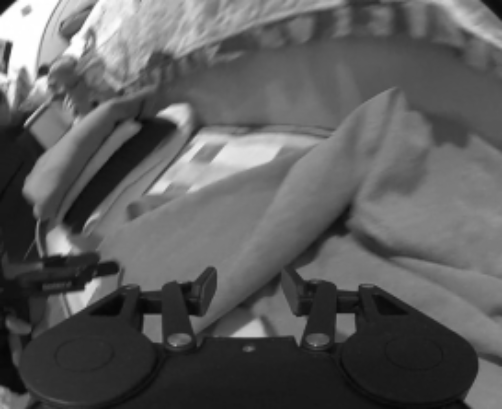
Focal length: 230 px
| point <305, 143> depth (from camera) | 39.3cm |
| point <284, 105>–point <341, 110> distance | 11.9cm |
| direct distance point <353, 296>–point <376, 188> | 19.4cm |
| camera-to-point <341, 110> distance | 35.8cm |
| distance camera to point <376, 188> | 23.8cm |
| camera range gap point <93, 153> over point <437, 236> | 17.6cm |
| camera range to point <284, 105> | 42.2cm |
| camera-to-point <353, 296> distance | 8.5cm |
